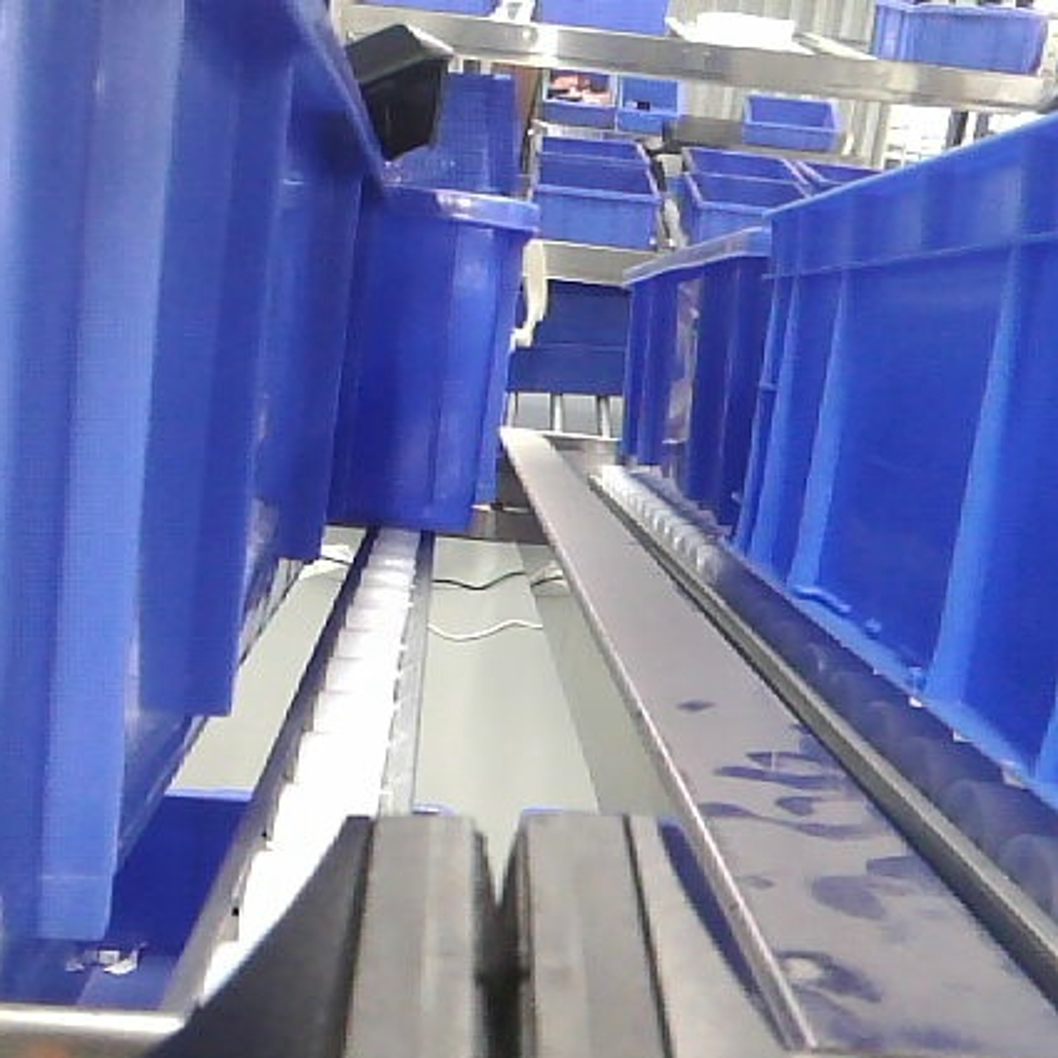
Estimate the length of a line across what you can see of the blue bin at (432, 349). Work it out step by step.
True size: about 18.1 cm
Edge pixels: (408, 527), (454, 191)
Size in the image = sqrt((454 - 408)^2 + (527 - 191)^2) = 339 px
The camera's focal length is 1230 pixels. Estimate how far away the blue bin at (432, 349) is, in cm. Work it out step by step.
Distance from the camera = focal length * true size / size in the image = 1230 * 18.1 / 339 = 65.7 cm
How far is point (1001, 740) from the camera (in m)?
0.31
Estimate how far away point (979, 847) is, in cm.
29.8
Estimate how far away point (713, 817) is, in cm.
28.6
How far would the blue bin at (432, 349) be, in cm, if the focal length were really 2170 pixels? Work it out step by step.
Distance from the camera = focal length * true size / size in the image = 2170 * 18.1 / 339 = 115.9 cm
